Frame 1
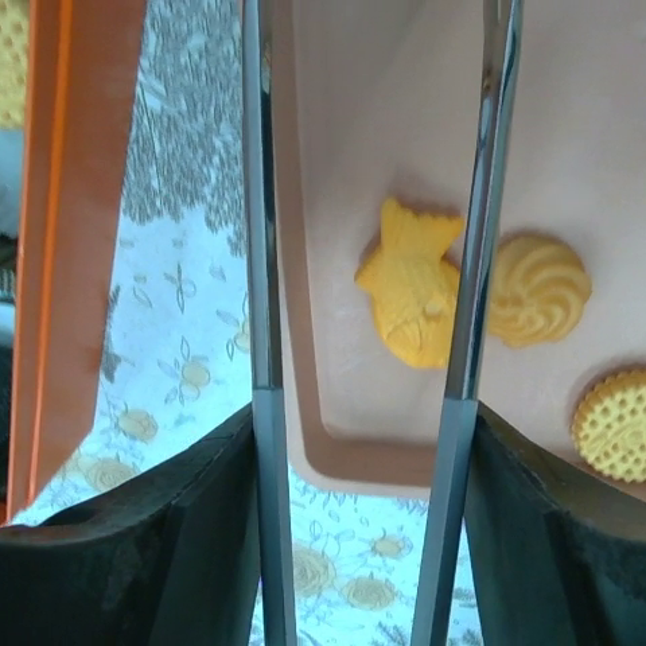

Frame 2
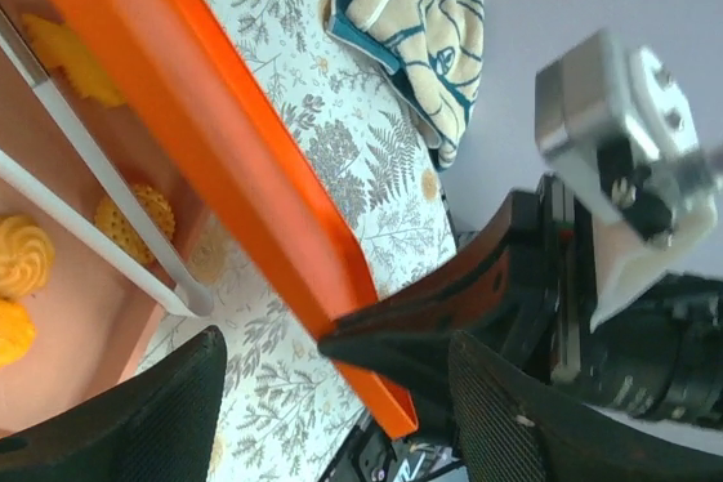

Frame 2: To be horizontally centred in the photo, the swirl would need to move right.
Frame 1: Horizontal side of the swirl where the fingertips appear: left
